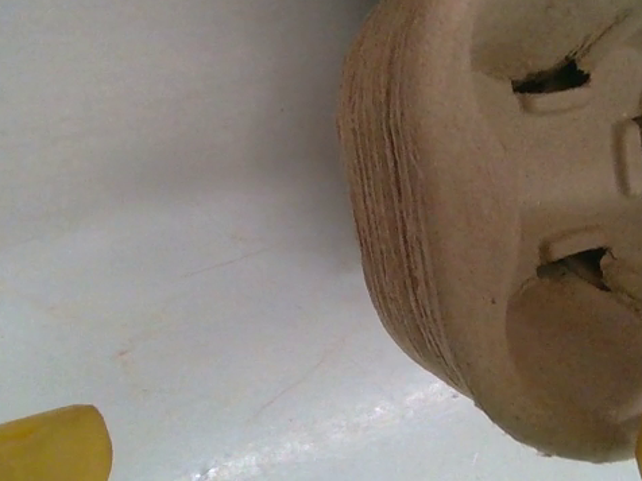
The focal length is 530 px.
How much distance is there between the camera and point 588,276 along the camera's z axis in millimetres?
138

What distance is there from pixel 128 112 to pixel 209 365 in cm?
7.7

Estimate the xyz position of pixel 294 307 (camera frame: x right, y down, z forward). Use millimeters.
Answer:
(-8, 21, 169)

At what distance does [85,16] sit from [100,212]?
52 mm

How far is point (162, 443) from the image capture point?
163 mm

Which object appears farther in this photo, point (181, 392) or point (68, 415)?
point (181, 392)

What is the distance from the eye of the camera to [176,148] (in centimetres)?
15.4

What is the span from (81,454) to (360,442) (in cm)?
11.0

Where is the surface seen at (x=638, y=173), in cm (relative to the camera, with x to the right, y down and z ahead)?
(8.7, -1.8, 13.8)

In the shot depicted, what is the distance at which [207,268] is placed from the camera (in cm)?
16.1

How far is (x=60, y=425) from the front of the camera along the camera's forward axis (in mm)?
87

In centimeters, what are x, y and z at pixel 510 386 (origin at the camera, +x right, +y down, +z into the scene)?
(3.4, 2.6, 9.3)

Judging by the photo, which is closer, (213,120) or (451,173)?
(451,173)

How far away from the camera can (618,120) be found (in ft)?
0.452

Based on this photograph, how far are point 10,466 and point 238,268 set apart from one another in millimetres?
92

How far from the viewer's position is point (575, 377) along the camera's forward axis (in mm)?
108

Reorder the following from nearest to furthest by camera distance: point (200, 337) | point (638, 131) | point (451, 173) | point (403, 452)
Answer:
1. point (451, 173)
2. point (638, 131)
3. point (200, 337)
4. point (403, 452)

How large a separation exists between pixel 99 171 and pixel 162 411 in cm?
7.2

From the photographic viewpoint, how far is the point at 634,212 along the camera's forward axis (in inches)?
5.38

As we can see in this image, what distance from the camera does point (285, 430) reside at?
0.568ft

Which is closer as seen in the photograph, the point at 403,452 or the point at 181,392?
the point at 181,392

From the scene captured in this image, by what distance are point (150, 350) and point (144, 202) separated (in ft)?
0.142

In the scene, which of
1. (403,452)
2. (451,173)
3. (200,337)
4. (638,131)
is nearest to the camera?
(451,173)
